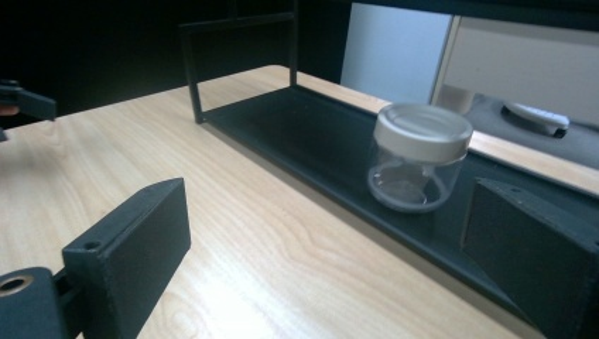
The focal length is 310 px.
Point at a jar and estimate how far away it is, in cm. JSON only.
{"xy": [420, 158], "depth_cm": 24.3}
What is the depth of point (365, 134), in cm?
42.0
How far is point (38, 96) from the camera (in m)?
0.34
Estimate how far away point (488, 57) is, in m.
1.30
